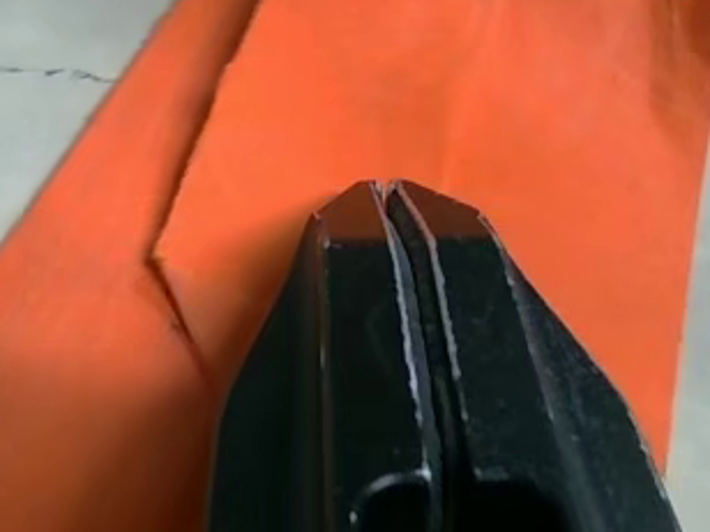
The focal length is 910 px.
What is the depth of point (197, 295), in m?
0.089
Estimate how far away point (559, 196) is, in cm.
11.0
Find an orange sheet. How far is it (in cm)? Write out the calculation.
Pixel: (535, 84)
Opposite edges: (225, 76), (704, 162)
Apparent size = sqrt((704 - 225)^2 + (162 - 76)^2) = 487 px
Physical size: about 6.2 cm
Distance = focal length * physical size / apparent size = 910 * 6.2 / 487 = 11.6 cm
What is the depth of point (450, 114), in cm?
11.4
